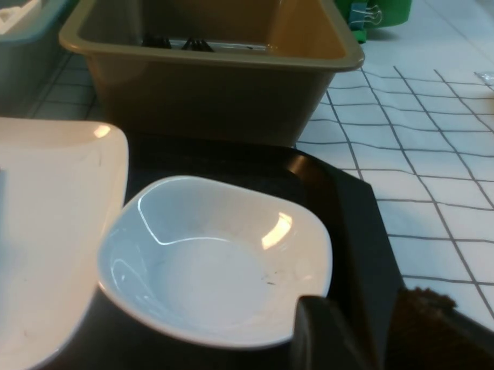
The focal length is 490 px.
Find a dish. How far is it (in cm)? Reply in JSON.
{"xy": [207, 263], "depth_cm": 31.3}
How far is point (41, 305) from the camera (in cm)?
27.4
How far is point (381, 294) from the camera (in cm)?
27.4
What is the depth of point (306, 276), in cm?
28.8
